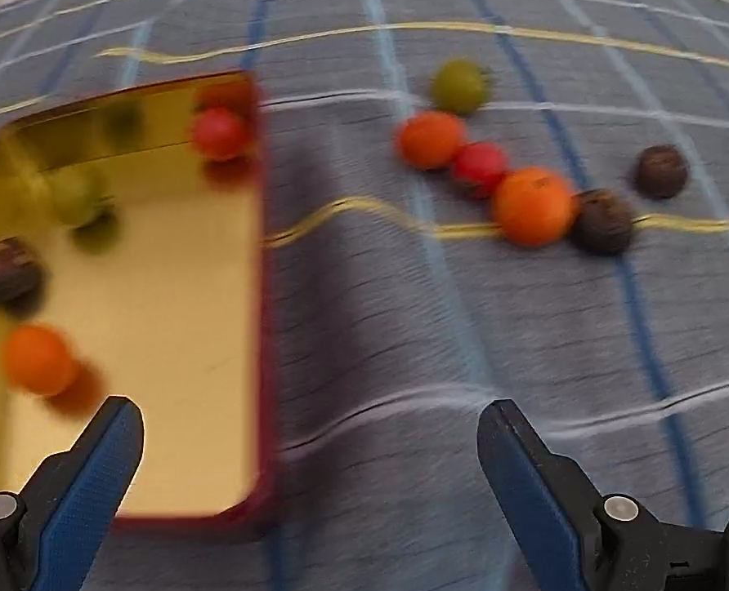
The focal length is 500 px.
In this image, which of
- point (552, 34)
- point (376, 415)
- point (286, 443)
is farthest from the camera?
point (552, 34)

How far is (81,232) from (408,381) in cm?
21.4

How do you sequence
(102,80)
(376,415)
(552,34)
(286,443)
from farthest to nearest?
(552,34)
(102,80)
(286,443)
(376,415)

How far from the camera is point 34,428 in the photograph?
195 millimetres

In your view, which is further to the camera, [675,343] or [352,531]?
[675,343]

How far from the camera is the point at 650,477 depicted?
17.9 centimetres

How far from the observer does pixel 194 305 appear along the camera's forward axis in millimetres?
234

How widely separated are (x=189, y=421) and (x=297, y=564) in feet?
0.255

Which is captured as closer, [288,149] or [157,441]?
[157,441]

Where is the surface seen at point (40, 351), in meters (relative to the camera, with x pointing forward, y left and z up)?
(0.183, 0.138, -0.026)

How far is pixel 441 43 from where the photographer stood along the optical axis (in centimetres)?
36.1

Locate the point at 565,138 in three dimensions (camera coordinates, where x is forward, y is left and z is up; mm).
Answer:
(297, -132, 99)

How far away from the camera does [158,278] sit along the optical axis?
24.3cm

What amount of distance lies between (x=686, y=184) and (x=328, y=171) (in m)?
0.235

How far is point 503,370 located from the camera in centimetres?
21.0

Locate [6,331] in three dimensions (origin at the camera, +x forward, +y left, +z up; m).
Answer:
(0.223, 0.193, -0.023)

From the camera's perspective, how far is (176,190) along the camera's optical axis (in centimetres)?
27.7

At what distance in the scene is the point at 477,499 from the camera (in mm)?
150

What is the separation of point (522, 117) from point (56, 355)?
0.304 m

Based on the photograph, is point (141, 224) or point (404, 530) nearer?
point (404, 530)

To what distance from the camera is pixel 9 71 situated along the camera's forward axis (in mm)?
388

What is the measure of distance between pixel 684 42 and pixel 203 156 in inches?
18.99

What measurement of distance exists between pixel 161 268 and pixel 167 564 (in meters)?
0.149
